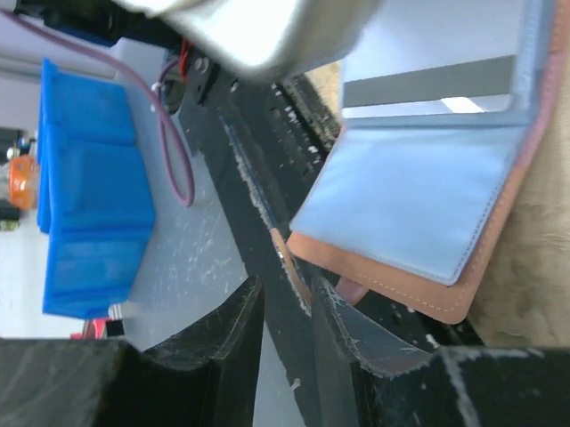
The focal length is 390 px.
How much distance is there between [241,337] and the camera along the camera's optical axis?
83mm

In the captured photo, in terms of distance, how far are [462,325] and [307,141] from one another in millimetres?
136

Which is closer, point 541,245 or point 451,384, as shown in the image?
point 451,384

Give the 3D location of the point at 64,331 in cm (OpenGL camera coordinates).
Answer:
(-137.6, -73.7, -240.3)

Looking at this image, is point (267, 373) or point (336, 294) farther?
point (267, 373)

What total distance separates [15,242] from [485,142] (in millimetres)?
3159

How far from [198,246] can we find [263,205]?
12.4cm

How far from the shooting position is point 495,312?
14.7cm

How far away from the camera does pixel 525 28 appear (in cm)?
13.0

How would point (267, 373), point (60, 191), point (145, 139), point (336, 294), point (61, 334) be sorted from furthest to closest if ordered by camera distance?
point (61, 334)
point (145, 139)
point (60, 191)
point (267, 373)
point (336, 294)

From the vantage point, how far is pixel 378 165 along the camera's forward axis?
0.177 metres

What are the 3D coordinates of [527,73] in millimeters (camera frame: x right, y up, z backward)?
(82, 48, -129)

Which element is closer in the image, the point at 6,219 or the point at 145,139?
the point at 145,139

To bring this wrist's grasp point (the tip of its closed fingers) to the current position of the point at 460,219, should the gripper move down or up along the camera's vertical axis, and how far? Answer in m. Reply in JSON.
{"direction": "up", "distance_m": 0.026}

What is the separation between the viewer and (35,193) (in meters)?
0.711

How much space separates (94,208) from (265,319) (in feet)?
0.911

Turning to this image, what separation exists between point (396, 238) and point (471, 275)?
3.3 centimetres

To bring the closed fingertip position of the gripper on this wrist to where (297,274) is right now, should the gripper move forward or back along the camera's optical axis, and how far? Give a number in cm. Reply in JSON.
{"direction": "forward", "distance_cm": 9.1}

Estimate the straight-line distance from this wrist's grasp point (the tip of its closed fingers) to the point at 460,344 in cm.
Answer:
7.8

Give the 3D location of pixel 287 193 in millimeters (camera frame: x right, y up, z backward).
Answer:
(1, 13, -256)

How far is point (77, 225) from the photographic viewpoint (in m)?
0.425

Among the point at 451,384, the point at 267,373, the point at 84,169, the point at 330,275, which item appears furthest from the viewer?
the point at 84,169

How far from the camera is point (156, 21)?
36.9 centimetres

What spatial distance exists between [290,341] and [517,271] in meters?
0.145

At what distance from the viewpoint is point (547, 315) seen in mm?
132

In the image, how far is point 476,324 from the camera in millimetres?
153

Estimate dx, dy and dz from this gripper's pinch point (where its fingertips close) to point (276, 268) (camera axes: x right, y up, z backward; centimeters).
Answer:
(-0.6, -0.8, -11.1)
